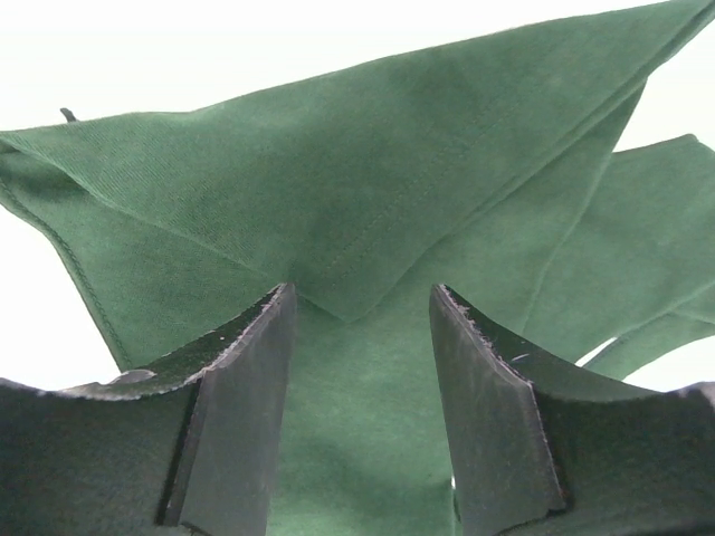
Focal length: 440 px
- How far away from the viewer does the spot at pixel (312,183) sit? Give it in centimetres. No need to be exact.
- 15 cm
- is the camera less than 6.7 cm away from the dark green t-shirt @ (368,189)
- no
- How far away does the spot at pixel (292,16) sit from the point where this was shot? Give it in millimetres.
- 152 mm
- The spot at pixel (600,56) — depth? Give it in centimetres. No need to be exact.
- 15 cm
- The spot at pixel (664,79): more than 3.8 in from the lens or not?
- yes
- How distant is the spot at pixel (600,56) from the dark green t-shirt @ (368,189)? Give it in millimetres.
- 90 mm
